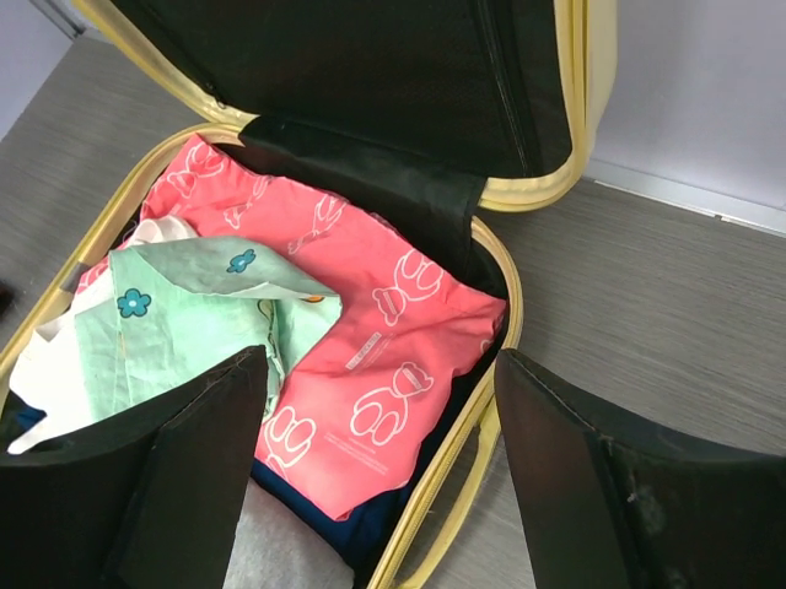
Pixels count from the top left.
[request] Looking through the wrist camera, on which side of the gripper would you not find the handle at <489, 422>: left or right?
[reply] Left.
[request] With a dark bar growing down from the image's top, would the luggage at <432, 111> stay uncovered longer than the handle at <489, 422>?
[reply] No.
